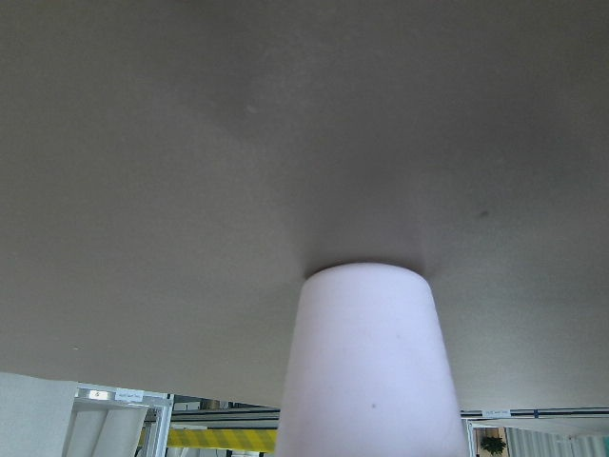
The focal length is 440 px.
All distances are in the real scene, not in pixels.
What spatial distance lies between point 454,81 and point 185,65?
0.056m

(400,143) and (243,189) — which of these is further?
(243,189)

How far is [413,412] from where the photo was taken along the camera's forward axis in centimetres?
14.8

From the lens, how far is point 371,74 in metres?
0.092

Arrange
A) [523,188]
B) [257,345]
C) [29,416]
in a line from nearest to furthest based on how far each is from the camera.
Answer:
[523,188]
[257,345]
[29,416]

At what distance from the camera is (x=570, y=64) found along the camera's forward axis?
88 mm

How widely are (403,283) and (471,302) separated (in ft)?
0.221

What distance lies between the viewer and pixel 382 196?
136 mm

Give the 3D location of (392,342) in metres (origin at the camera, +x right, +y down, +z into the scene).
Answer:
(0.032, 0.041, 0.162)

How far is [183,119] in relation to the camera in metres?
0.107

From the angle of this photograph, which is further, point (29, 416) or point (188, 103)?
point (29, 416)

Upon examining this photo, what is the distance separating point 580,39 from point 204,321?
0.809 feet

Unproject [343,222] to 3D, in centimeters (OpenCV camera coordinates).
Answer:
(1.3, -0.3, 15.2)

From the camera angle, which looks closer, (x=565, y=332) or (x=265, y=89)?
(x=265, y=89)

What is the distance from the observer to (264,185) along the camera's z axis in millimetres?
132

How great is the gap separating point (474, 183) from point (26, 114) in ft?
0.391

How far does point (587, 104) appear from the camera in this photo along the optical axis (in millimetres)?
98

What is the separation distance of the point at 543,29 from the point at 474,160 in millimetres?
41

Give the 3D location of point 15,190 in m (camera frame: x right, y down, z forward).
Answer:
(-0.093, -0.013, 0.141)

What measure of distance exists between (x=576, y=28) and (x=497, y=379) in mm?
431

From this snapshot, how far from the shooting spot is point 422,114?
10.3cm

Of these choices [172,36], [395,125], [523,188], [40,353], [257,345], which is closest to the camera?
[172,36]

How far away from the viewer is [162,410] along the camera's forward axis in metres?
1.316
